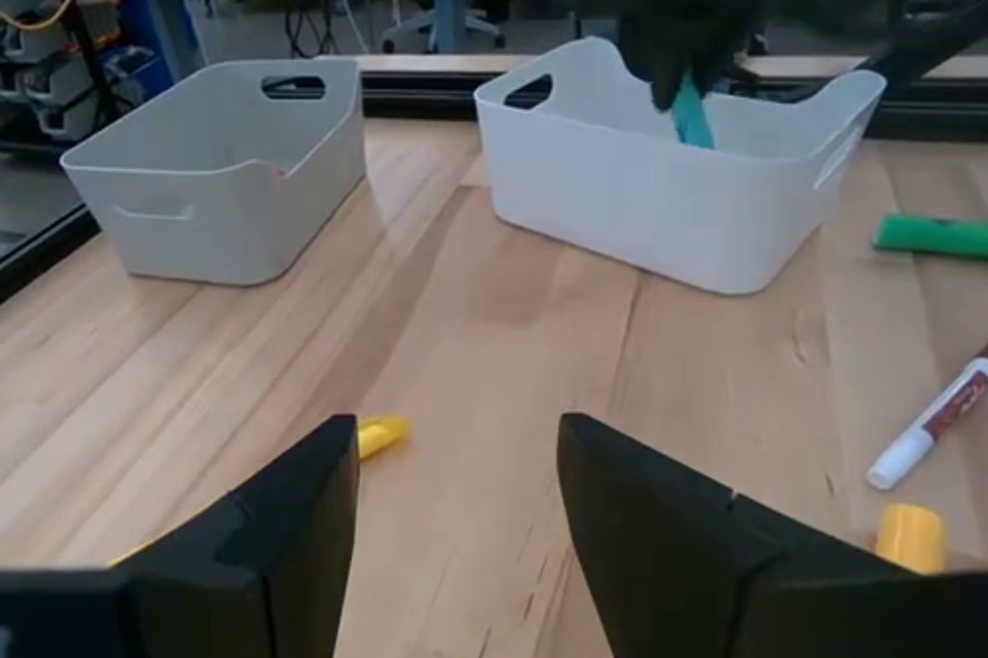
<question>Which one, the yellow marker at column 384, row 430 or the teal marker at column 680, row 110, is not the leftmost of the two?</question>
<answer>the teal marker</answer>
<question>Which way, left or right, should the green marker at column 971, row 239 be pushed, as seen from the camera, to bring it to the middle of the picture?</question>
<answer>left</answer>
<question>Assuming grippers parked at each side edge of the image and the closer one picks things up, will the right gripper pick up the green marker at column 971, row 239?</question>
<answer>yes</answer>
<question>If this image were projected onto a thin translucent screen, which side of the teal marker at column 680, row 110 would the yellow marker at column 384, row 430 seem to be on, right or left, to someone standing beside the projector?</question>
<answer>left</answer>
